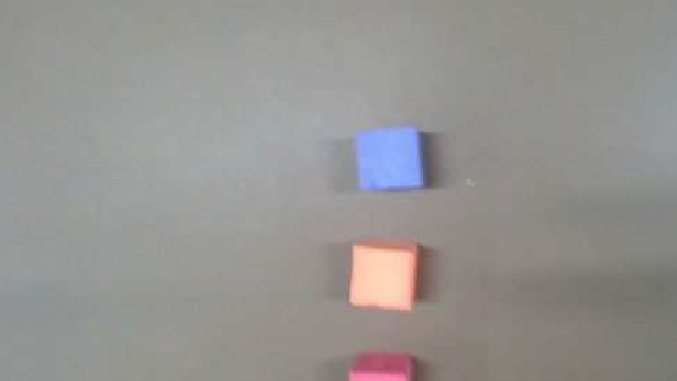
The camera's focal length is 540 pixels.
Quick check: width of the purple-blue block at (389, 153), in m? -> about 0.063 m
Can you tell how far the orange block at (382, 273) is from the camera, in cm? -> about 55.3 cm
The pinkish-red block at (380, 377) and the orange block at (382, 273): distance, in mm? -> about 110 mm
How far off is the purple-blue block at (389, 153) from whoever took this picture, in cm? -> about 53.5 cm
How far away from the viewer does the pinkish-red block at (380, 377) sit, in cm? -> about 56.2 cm
